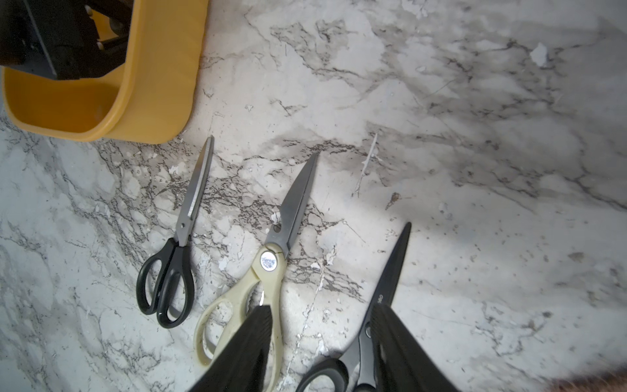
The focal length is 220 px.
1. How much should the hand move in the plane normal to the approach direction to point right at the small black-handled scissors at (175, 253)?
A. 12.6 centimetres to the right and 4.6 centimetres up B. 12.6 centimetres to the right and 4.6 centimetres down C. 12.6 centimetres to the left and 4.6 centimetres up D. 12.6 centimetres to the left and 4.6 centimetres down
D. 12.6 centimetres to the left and 4.6 centimetres down
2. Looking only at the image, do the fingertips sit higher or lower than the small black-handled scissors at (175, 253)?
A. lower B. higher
A. lower
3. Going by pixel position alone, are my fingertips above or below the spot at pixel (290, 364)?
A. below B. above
B. above
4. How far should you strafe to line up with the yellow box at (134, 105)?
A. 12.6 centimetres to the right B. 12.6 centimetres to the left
B. 12.6 centimetres to the left
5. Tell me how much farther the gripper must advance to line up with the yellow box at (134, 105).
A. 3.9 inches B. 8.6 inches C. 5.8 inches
A. 3.9 inches
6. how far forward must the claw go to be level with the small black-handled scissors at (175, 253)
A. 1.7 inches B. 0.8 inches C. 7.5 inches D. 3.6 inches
D. 3.6 inches
